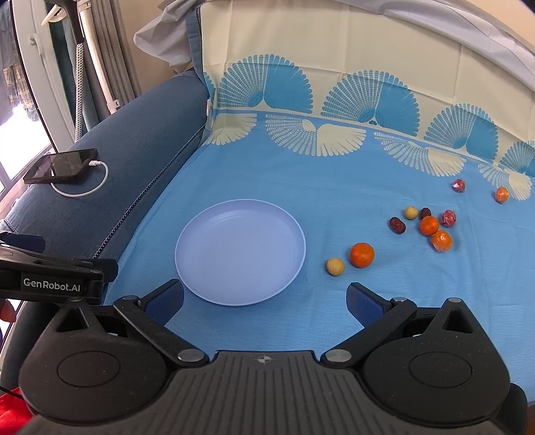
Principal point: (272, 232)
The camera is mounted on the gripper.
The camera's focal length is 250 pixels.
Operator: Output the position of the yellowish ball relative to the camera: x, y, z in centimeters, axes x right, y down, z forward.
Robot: (10.0, 6.2, 35.1)
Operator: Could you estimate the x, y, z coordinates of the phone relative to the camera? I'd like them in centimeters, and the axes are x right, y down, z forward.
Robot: (-34.6, -9.8, 31.0)
